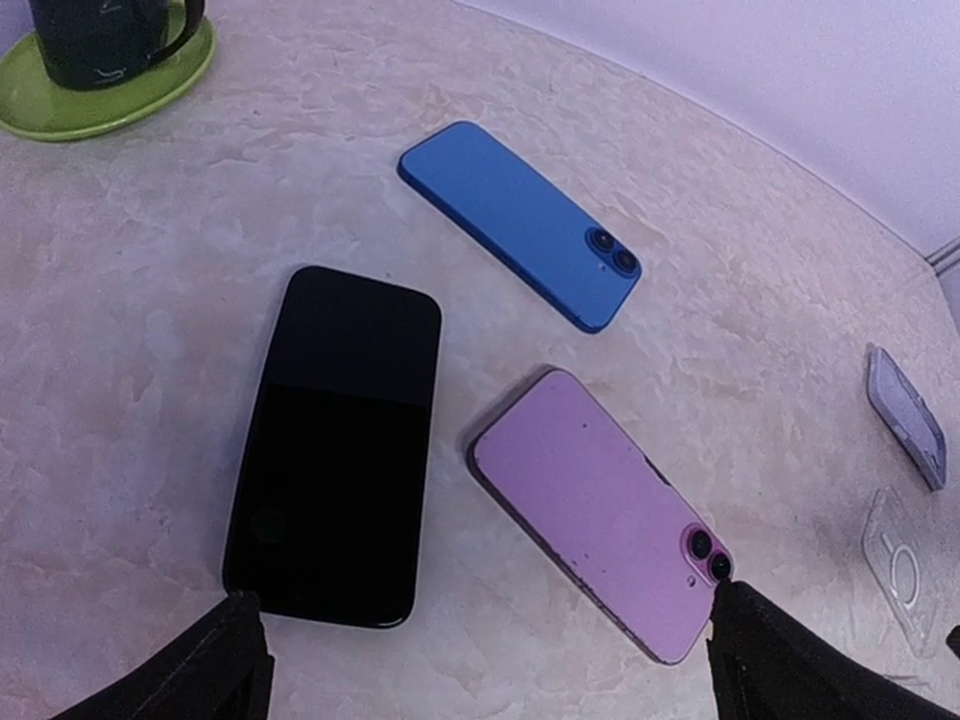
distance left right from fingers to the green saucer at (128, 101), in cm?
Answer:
Left 20.0 cm
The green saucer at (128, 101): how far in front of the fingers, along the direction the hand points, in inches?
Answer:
8.2 in
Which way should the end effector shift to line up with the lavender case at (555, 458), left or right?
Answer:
Right
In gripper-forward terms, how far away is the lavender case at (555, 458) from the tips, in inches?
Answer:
5.0 in
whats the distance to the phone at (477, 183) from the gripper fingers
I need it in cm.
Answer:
24.5 cm
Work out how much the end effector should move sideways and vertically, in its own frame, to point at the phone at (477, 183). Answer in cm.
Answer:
Left 0.2 cm, up 5.0 cm
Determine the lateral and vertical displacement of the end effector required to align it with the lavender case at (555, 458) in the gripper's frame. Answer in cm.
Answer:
Right 3.2 cm, down 5.3 cm
